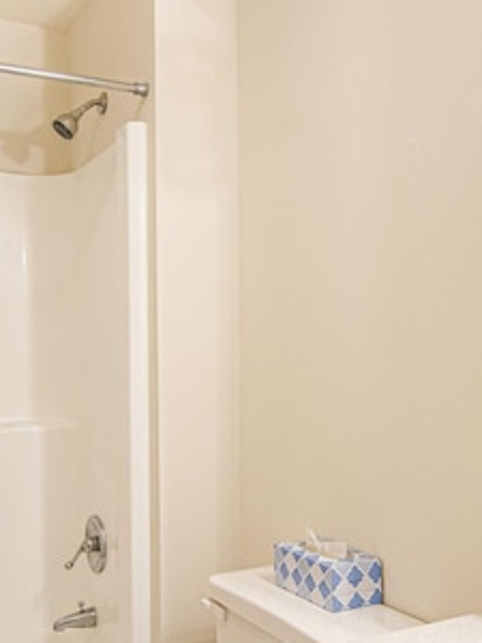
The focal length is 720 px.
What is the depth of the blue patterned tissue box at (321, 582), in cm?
141.9
